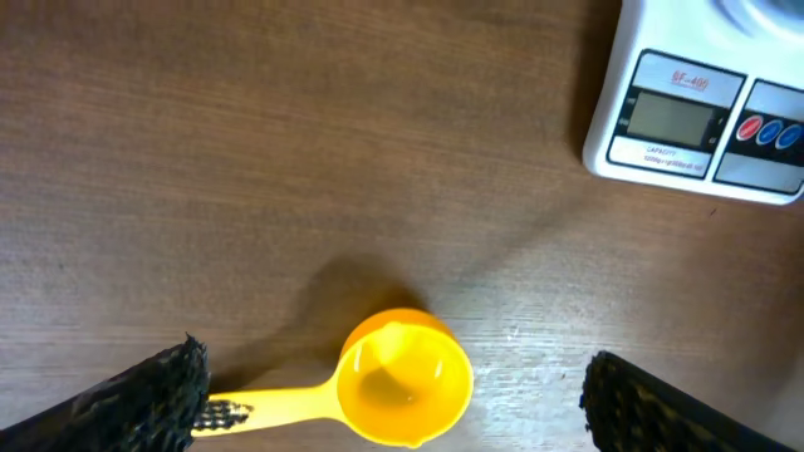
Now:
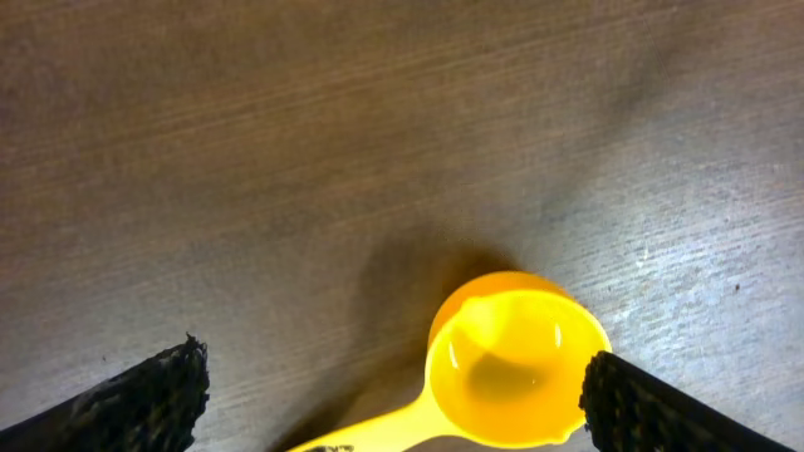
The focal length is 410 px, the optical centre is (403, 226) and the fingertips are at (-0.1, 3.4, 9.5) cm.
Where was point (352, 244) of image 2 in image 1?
[317, 249]
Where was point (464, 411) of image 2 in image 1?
[351, 405]
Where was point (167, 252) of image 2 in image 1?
[165, 199]
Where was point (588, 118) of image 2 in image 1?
[514, 225]
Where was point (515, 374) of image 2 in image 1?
[397, 389]
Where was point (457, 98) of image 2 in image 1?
[435, 176]
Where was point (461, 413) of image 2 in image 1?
[349, 406]
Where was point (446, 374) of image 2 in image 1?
[347, 374]
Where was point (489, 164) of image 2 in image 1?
[438, 230]
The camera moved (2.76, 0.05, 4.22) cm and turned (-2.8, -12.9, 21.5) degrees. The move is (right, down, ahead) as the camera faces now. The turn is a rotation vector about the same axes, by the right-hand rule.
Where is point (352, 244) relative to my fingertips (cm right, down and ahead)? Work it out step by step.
In image 1: (317, 249)
Lens distortion: small
With the camera's turn undone = (317, 249) rotated by (2.8, 12.9, -21.5) degrees = (419, 241)
Parallax in x = 419 − 352 = 67 px
Pixels from centre = 419 − 403 = 16 px
Depth = (focal length × move right − pixels from centre × move ahead) ÷ parallax = (410 × 2.76 − 16 × 4.22) ÷ 67 = (1131.6 − 67.52) ÷ 67 = 1064.08 ÷ 67 = 15.9 cm
Right of the camera = (x − centre x) × depth ÷ focal length = (352 − 403) × 15.9 ÷ 410 = -2.0 cm
Down from the camera = (y − centre y) × depth ÷ focal length = (244 − 226) × 15.9 ÷ 410 = 0.7 cm
Offset = (right, down, depth) − fingertips = (-2.0, 0.7, 15.9) − (-0.1, 3.4, 9.5) = (-1.9, -2.7, 6.4) cm
Is that point where the fingertips would close? no
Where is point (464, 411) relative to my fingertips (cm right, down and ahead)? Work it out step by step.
In image 1: (351, 405)
Lens distortion: small
With the camera's turn undone = (351, 405) rotated by (2.8, 12.9, -21.5) degrees = (507, 374)
Parallax in x = 507 − 464 = 43 px
Pixels from centre = 507 − 403 = 104 px
Depth = (focal length × move right − pixels from centre × move ahead) ÷ parallax = (410 × 2.76 − 104 × 4.22) ÷ 43 = (1131.6 − 438.88) ÷ 43 = 692.72 ÷ 43 = 16.1 cm
Right of the camera = (x − centre x) × depth ÷ focal length = (464 − 403) × 16.1 ÷ 410 = 2.4 cm
Down from the camera = (y − centre y) × depth ÷ focal length = (411 − 226) × 16.1 ÷ 410 = 7.3 cm
Offset = (right, down, depth) − fingertips = (2.4, 7.3, 16.1) − (-0.1, 3.4, 9.5) = (2.5, 3.9, 6.6) cm
Is that point where the fingertips would close? no
